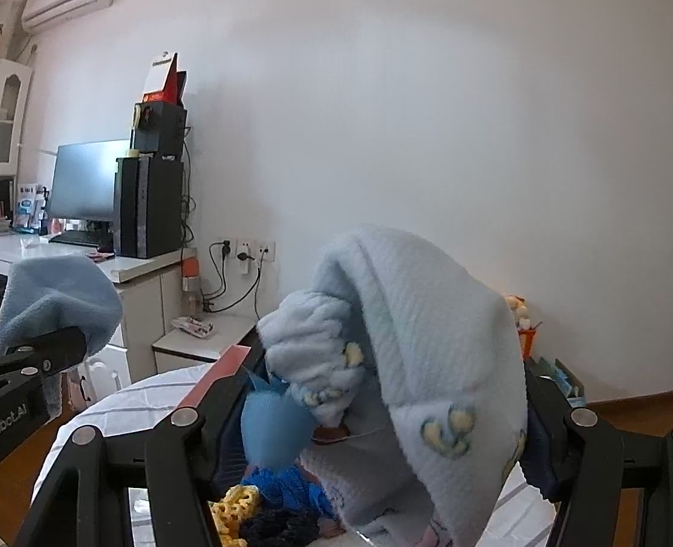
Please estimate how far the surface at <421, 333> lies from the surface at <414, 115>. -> 5 feet
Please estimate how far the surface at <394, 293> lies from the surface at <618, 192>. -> 6 feet
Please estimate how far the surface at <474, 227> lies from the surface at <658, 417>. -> 5 feet
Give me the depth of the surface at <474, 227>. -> 5 feet
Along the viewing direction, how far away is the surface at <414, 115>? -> 4 feet
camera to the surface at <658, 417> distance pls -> 4 feet
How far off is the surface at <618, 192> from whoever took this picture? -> 4 feet
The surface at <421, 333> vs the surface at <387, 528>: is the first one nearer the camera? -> Yep
